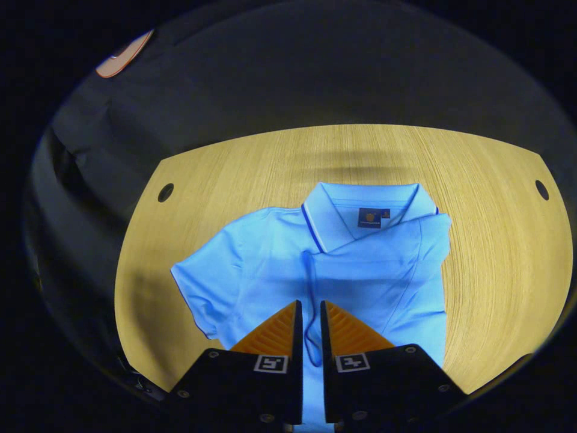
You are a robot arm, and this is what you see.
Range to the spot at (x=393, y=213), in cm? 21.0 centimetres.
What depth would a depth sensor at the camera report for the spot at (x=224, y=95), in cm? 25.4 centimetres.
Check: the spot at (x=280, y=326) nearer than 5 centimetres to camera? Nope.
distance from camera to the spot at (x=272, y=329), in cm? 9.8 centimetres.
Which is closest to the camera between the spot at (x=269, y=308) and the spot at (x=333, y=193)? The spot at (x=269, y=308).
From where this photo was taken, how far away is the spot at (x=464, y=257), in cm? 15.4 centimetres.
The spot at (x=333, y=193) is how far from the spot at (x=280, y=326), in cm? 19.3 centimetres.
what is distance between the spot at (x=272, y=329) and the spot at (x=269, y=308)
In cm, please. 11.1 centimetres.
